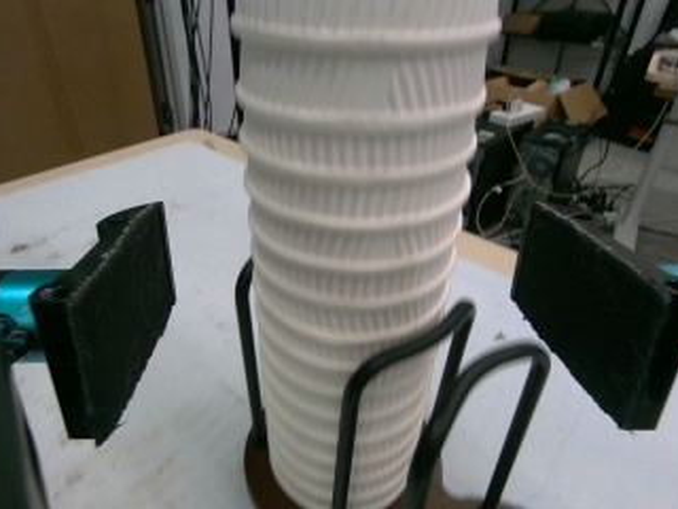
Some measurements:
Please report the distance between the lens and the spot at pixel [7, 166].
That's 163.3cm.

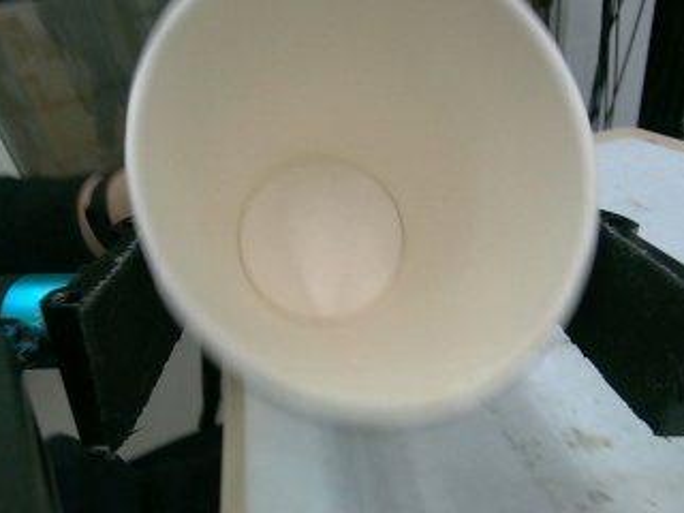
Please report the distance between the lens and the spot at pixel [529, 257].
That's 9.0cm.

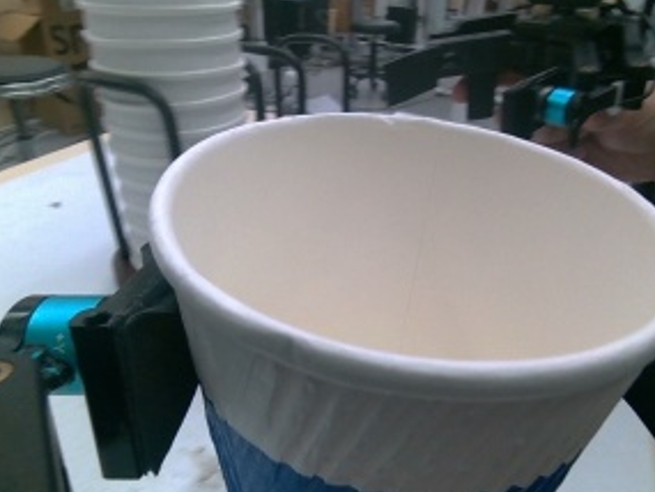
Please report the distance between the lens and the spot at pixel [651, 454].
That's 21.5cm.

